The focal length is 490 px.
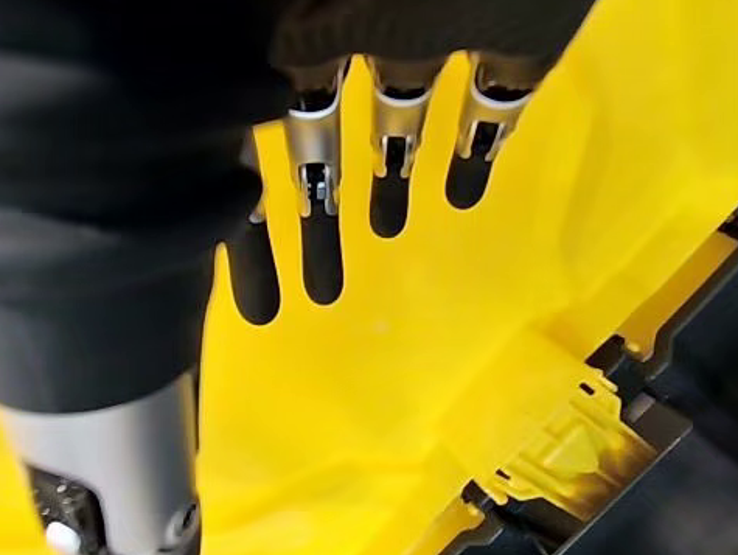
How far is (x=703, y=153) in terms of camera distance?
1.087 feet

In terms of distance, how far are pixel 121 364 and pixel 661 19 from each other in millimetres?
318

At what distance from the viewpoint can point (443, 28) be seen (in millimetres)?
76

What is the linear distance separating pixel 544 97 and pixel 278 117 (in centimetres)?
23.3

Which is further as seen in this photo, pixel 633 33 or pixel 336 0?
pixel 633 33

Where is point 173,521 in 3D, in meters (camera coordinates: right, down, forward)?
(-0.030, 0.037, 0.069)

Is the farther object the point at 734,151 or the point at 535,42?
the point at 734,151

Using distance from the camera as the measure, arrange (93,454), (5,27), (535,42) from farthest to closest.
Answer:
(535,42)
(93,454)
(5,27)

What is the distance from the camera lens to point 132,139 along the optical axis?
0.047 metres

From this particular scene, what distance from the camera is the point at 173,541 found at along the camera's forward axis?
2.76 inches

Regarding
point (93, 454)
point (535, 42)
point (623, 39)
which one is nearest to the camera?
point (93, 454)

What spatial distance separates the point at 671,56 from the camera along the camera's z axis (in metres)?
0.301

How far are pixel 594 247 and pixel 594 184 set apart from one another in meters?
0.041

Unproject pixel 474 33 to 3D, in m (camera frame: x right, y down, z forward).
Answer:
(0.015, -0.036, 0.080)

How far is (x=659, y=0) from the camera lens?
0.274m

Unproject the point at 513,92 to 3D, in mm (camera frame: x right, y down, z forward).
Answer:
(34, -44, 128)

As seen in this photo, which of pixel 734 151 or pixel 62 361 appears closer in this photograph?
pixel 62 361

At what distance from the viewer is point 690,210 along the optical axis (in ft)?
1.124

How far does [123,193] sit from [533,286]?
30.7 cm

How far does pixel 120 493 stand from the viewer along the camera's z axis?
0.209 ft

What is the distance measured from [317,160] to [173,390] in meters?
0.113

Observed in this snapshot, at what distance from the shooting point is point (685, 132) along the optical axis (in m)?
0.321

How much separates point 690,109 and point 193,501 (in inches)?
13.79
